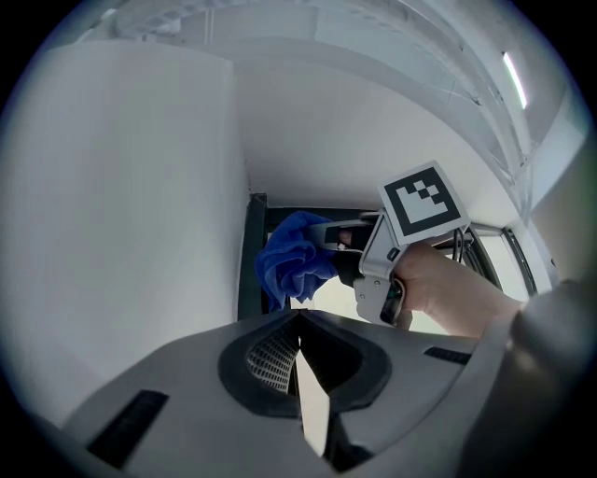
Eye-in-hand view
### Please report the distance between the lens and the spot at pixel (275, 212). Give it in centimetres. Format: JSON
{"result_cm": 32.7}

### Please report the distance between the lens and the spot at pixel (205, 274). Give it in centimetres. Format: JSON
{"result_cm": 10.8}

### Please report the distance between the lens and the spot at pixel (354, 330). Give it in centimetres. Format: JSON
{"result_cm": 7.0}

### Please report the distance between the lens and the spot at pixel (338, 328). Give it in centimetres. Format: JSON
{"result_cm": 7.4}

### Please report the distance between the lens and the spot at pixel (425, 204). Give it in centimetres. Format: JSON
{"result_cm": 8.9}

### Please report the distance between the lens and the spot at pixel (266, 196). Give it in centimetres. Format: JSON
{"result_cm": 30.4}

